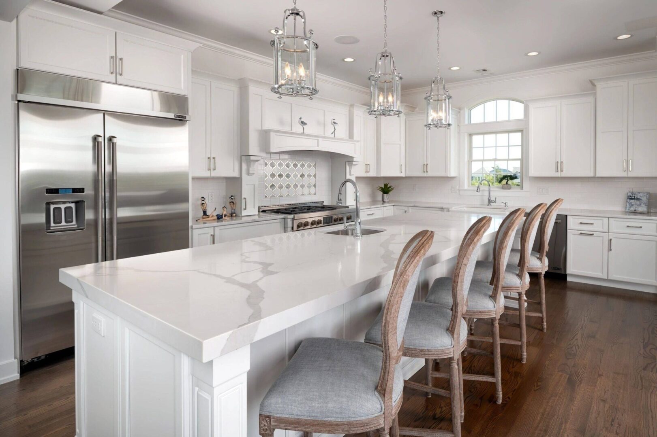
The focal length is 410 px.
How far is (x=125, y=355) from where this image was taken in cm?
147

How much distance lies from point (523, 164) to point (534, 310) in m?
2.78

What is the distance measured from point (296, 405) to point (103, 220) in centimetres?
252

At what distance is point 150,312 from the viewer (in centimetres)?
122

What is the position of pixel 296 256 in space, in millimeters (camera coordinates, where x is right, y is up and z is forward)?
(-163, -193, 2111)

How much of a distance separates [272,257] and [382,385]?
0.94 meters

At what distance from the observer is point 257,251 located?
88.3 inches

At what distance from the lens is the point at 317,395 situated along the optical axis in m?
1.31

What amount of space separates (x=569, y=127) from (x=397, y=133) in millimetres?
2412

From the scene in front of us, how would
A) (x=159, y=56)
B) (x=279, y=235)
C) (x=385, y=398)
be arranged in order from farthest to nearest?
(x=159, y=56) → (x=279, y=235) → (x=385, y=398)

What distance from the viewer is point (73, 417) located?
7.66 ft

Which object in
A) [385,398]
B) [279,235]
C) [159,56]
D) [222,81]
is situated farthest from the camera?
[222,81]

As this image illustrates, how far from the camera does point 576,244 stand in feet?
16.9

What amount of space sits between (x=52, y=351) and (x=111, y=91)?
1.98 m

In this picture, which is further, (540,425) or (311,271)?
(540,425)

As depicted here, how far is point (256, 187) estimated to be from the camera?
479 cm

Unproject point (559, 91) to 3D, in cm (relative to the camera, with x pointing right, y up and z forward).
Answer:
(320, 176, 574)

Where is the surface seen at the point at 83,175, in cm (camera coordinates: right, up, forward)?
(-179, 31, 304)

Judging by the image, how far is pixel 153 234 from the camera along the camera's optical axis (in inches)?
136

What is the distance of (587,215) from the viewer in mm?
5023

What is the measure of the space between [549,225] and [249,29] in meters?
3.39

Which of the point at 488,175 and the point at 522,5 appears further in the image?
the point at 488,175

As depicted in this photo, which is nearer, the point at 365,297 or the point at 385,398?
the point at 385,398
